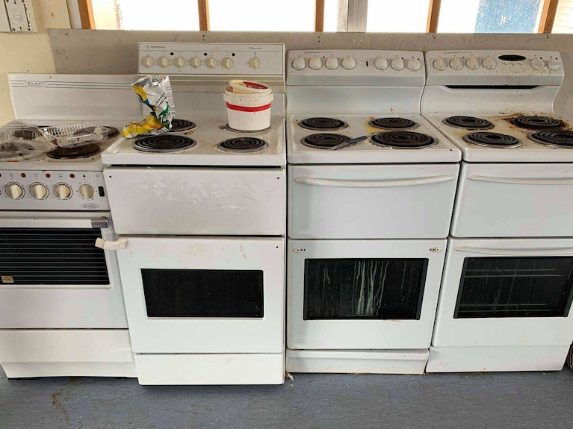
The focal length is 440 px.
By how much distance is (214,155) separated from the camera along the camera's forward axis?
4.26ft

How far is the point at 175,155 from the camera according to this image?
1285 millimetres

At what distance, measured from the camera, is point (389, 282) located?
5.12ft

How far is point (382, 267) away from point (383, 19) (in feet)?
6.66

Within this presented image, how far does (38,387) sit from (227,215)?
1.05 m

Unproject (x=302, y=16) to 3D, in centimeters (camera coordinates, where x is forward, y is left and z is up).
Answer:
(406, -14, 182)

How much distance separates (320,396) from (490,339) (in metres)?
0.68

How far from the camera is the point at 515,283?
1.58 m

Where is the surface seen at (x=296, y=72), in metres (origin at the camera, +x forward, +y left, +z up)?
(1.77, -0.04, 0.57)

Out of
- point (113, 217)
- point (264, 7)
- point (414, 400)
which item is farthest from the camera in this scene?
point (264, 7)

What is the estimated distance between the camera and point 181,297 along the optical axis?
1.49 m

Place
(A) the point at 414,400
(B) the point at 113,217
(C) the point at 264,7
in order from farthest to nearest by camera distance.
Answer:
(C) the point at 264,7, (A) the point at 414,400, (B) the point at 113,217

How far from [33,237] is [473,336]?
5.14 feet

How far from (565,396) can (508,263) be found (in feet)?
1.90

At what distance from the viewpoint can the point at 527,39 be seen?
1861mm

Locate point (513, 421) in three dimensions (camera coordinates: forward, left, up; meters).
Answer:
(1.53, -0.79, -0.72)

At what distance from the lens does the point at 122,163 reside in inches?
50.9

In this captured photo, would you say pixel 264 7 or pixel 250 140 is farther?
pixel 264 7

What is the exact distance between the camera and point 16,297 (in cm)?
150

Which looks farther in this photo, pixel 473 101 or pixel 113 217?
pixel 473 101

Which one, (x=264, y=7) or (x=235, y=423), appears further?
(x=264, y=7)

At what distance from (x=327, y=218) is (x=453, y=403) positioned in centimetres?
85

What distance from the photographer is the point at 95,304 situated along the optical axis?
1.52 meters
